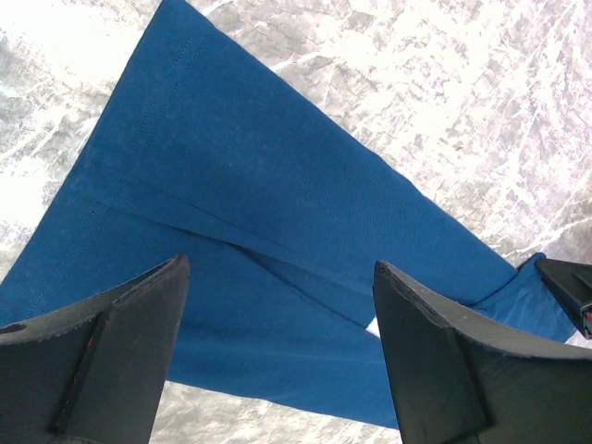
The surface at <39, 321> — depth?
roughly 8.1 centimeters
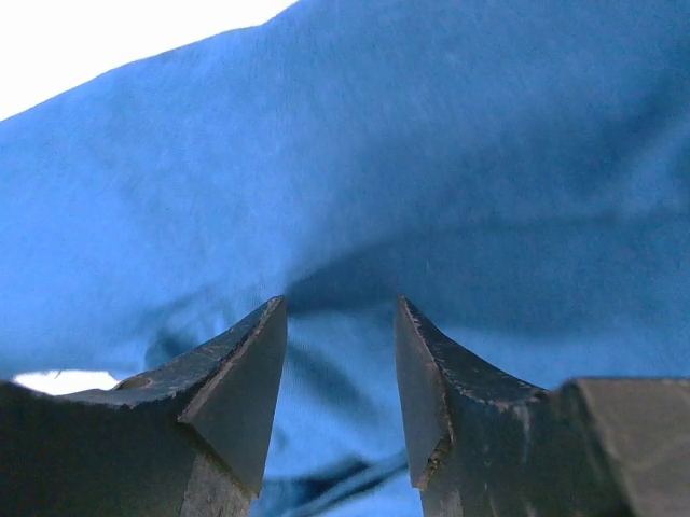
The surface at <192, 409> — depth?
roughly 6.6 centimeters
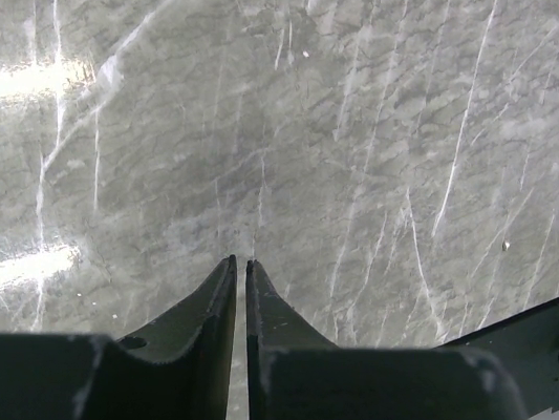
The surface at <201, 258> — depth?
roughly 27.0 centimeters
